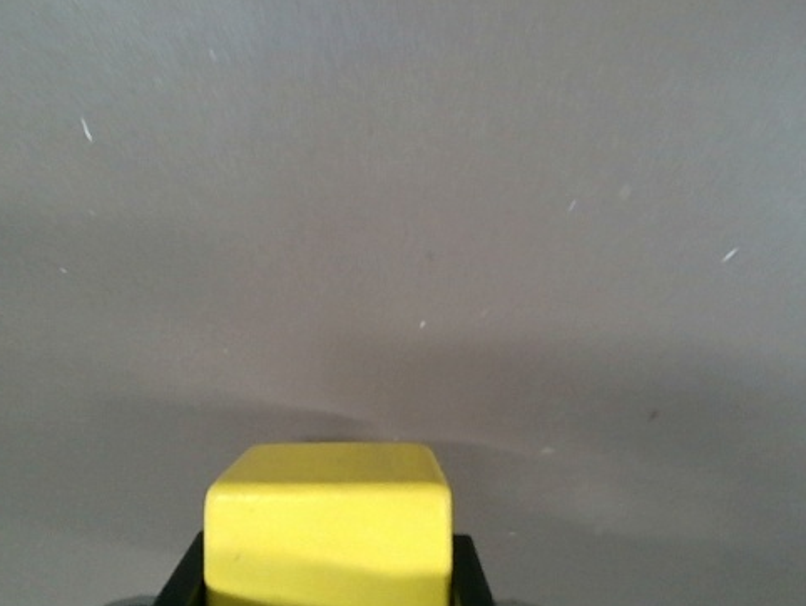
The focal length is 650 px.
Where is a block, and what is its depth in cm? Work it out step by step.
Position in the image: (328, 536)
Edges: (206, 585), (448, 585)
Size in pixels = 448 - 206 = 242 px
Physical size ≈ 4.9 cm
Distance = focal length · physical size / size in pixels = 650 · 4.9 / 242 = 13.2 cm
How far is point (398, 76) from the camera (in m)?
0.18
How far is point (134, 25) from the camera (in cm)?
18.2
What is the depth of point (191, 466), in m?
0.21
